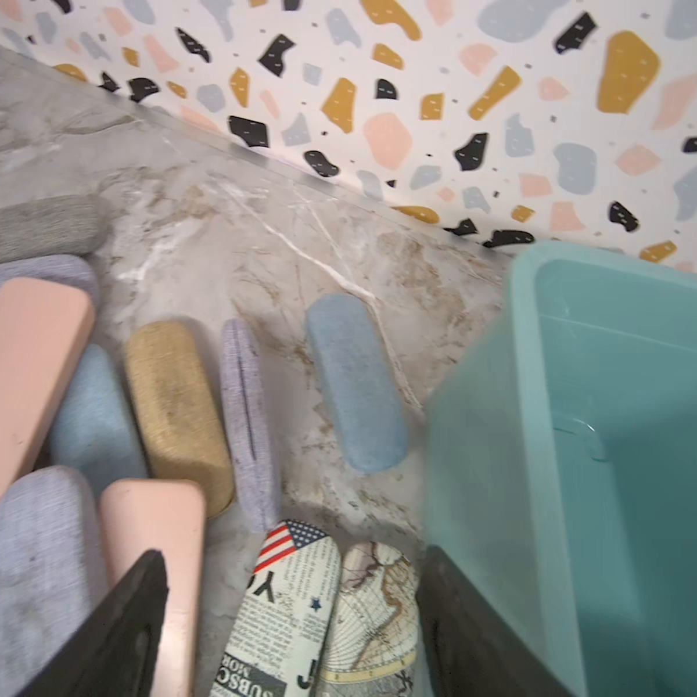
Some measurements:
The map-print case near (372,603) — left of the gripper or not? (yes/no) No
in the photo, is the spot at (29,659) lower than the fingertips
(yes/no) Yes.
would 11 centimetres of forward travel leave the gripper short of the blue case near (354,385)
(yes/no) Yes
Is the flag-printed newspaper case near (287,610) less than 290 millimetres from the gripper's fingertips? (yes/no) Yes
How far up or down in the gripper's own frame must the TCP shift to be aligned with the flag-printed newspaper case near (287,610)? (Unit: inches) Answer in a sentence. The up/down offset of the flag-printed newspaper case near (287,610) from the tool axis, in the gripper's own frame, is 6.9 inches down.
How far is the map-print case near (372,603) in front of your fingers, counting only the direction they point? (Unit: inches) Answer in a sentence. Ignoring sideways offset, the map-print case near (372,603) is ahead of the fingertips along the gripper's axis by 4.1 inches.
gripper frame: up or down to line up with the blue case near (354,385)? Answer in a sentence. To aim directly at the blue case near (354,385), the end effector must shift, in its own frame, down.
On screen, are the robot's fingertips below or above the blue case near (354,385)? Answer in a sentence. The robot's fingertips appear below the blue case near (354,385) in the image.
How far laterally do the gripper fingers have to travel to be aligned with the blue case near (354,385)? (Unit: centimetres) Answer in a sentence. Seen from the wrist camera, the blue case near (354,385) is offset from the fingertips by 4.9 centimetres to the right.
